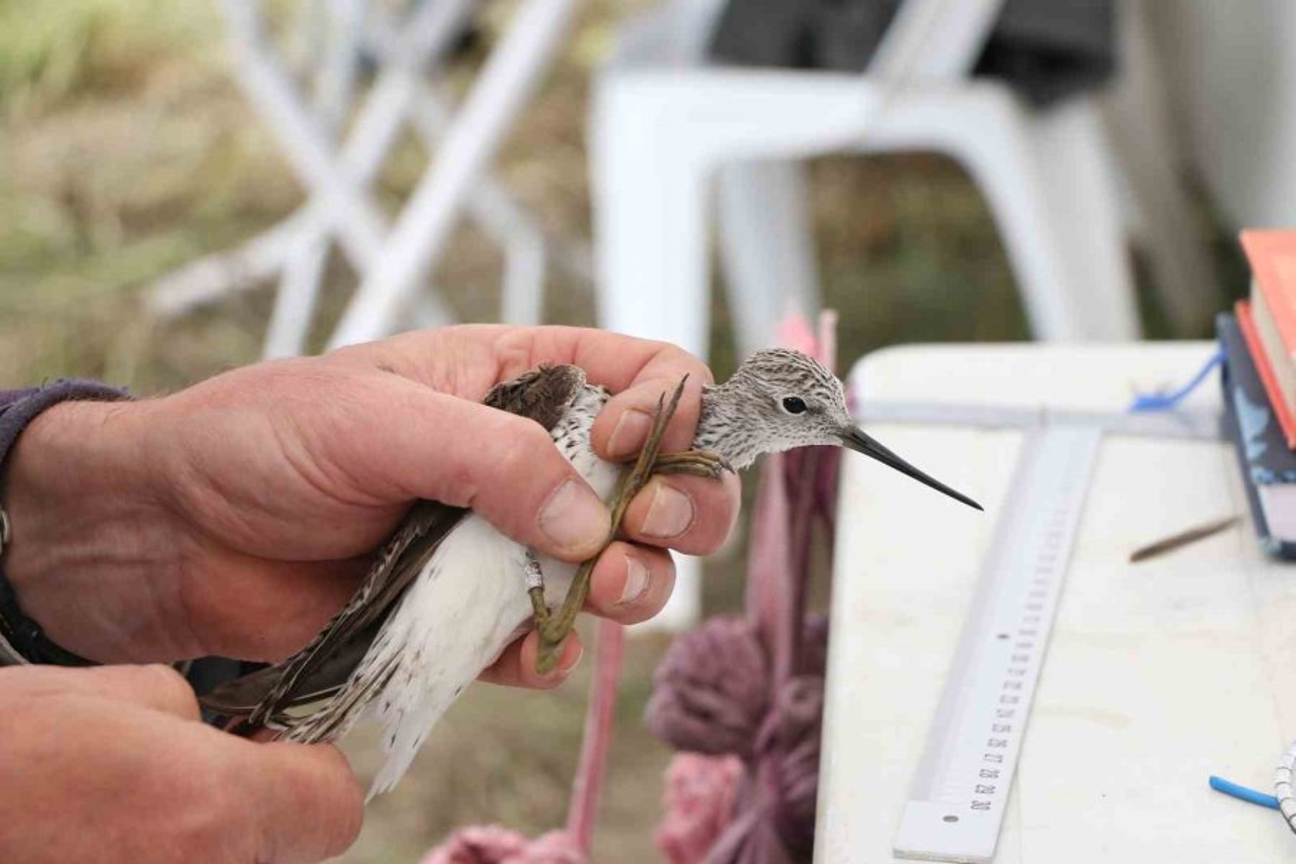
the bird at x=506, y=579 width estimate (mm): 66
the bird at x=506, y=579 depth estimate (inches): 24.6
